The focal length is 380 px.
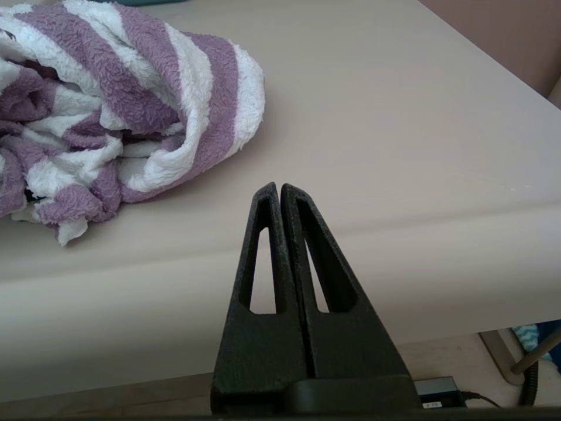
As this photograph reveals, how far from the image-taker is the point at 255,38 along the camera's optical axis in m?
0.35

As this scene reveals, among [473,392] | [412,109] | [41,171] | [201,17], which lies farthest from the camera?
[473,392]

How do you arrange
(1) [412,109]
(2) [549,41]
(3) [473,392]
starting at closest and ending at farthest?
1. (1) [412,109]
2. (2) [549,41]
3. (3) [473,392]

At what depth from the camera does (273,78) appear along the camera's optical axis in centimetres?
30.9

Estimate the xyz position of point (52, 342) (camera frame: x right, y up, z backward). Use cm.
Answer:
(-11.3, -6.6, -17.8)

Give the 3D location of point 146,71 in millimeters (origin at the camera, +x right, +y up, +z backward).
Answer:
(-74, 77, -204)

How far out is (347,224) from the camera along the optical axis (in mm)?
210

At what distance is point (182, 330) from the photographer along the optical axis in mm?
185

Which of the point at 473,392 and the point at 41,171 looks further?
the point at 473,392

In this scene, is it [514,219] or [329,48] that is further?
[329,48]

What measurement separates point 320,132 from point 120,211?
0.14 m

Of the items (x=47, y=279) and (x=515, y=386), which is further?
(x=515, y=386)

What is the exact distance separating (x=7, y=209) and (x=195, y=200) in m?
0.10

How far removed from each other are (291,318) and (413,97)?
0.834 feet

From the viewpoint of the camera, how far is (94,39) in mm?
198

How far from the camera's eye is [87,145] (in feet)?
0.69

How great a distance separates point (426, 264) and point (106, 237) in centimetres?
17.3

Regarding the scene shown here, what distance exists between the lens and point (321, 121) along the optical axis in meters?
0.27

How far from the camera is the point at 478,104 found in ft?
0.92

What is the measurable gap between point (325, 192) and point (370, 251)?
0.05 m

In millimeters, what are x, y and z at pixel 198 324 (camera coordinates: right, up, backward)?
(-41, -57, -185)

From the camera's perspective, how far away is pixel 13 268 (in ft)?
0.62

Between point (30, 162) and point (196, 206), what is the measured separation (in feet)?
0.29
